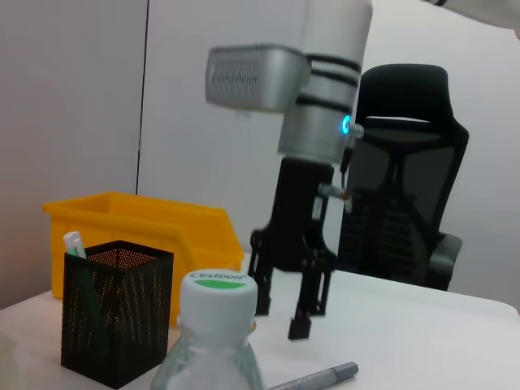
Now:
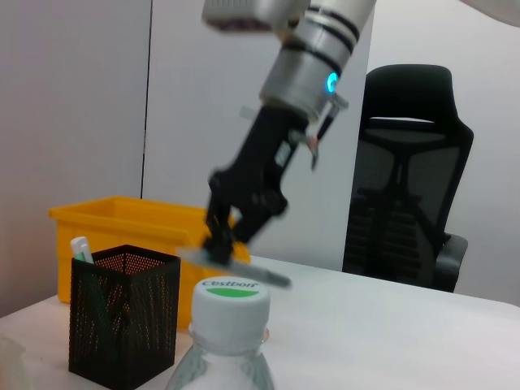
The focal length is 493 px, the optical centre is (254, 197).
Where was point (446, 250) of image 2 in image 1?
[440, 249]
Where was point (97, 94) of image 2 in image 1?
[93, 90]
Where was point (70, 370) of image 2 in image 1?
[62, 364]
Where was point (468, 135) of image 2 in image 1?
[463, 135]
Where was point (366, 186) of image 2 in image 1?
[362, 185]
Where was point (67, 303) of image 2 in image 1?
[60, 298]
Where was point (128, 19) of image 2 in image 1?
[124, 16]
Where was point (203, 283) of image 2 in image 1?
[191, 275]
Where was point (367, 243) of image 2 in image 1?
[362, 242]
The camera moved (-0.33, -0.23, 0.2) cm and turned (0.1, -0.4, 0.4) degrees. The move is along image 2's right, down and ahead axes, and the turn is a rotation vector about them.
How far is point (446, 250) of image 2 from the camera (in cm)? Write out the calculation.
In image 1: (440, 249)
Lens distortion: small
Corrected for the turn = (440, 249) rotated by (-0.1, 0.4, -0.4) degrees = (444, 249)
Shift in x = 444 - 446 = -2 px, too small to triangulate
Estimated depth ≈ 138.0 cm
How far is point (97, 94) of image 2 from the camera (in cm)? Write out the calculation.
In image 1: (93, 90)
Lens distortion: small
Corrected for the turn = (93, 90) rotated by (-0.1, 0.4, -0.4) degrees = (96, 92)
Shift in y = 92 - 94 = -2 px, too small to triangulate
Estimated depth ≈ 80.5 cm
